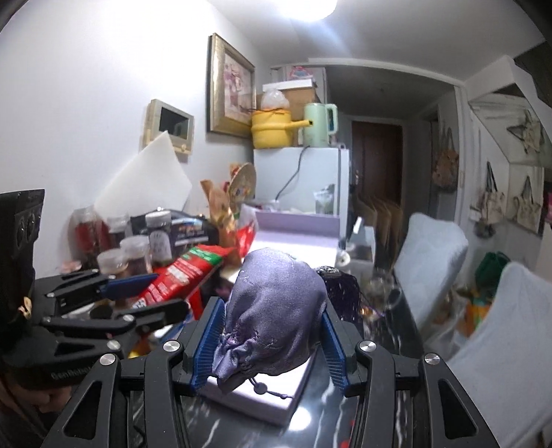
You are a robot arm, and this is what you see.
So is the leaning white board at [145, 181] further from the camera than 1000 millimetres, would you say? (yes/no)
No.

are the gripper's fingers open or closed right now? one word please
open

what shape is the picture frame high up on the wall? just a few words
rectangular

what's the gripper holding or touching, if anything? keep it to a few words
a shiny purple pouch

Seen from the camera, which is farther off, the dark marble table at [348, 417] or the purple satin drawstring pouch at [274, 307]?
The dark marble table.

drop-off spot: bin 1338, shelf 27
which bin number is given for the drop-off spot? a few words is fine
bin 1338

